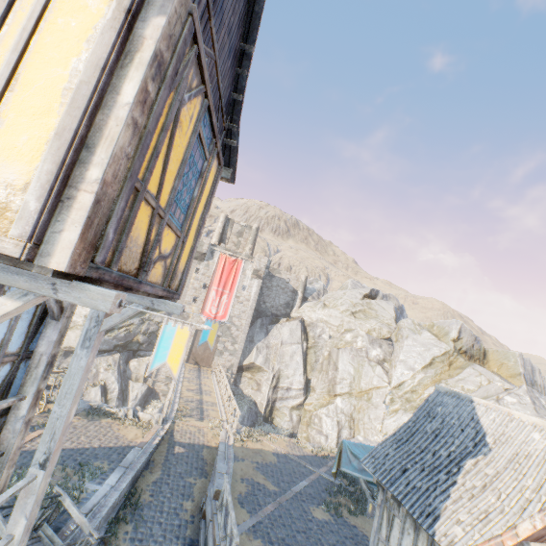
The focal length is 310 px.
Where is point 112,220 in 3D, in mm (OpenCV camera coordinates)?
(-1460, -480, 2830)

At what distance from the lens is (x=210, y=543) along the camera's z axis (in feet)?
32.3

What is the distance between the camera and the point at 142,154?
301cm

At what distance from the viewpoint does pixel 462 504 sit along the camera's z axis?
7.36 metres

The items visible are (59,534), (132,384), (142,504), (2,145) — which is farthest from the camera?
(132,384)

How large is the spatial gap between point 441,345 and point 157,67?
3520 cm

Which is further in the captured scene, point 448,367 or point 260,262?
point 260,262

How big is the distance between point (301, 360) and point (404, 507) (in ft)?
96.0

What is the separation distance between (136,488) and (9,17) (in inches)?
599

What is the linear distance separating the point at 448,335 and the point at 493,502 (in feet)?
93.4

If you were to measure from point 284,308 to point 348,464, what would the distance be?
30193mm

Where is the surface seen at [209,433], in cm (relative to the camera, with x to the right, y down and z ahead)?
(-373, 939, 1828)

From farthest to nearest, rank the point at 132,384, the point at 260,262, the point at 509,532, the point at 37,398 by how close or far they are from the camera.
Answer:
the point at 260,262 > the point at 132,384 > the point at 37,398 > the point at 509,532

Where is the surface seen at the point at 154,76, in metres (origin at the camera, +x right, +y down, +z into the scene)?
(-1.11, -1.85, 2.88)

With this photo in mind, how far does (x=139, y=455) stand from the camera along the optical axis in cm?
1362

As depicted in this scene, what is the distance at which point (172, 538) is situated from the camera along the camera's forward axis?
36.9 feet

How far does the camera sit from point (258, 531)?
10.9 meters

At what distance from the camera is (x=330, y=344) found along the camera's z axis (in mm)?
38030

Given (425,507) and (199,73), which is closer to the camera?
(199,73)

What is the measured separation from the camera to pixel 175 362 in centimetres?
283

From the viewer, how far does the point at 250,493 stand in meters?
13.1

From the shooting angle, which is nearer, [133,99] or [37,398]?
[133,99]

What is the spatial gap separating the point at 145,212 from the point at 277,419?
34918 mm
